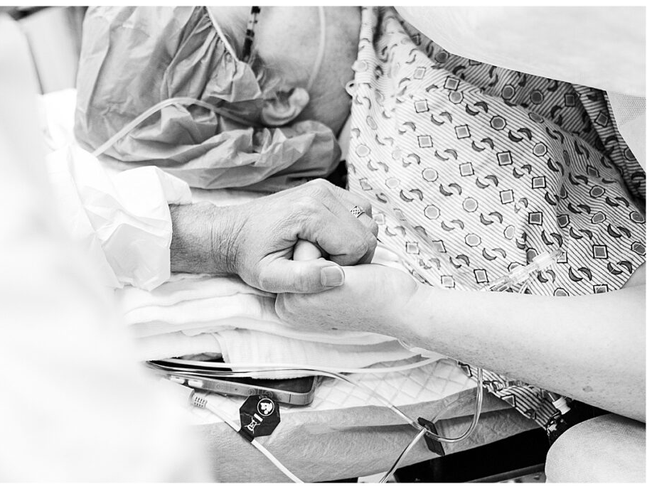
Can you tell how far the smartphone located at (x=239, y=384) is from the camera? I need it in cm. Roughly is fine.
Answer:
67 cm
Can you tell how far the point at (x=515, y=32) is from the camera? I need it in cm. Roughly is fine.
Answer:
54 cm
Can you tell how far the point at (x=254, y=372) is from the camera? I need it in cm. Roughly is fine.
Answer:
67 cm
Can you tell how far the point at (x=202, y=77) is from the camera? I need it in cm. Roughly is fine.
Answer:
75 cm
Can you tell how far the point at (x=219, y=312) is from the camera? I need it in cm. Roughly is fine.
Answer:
67 cm
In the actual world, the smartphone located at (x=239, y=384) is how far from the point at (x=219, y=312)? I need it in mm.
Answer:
61 mm
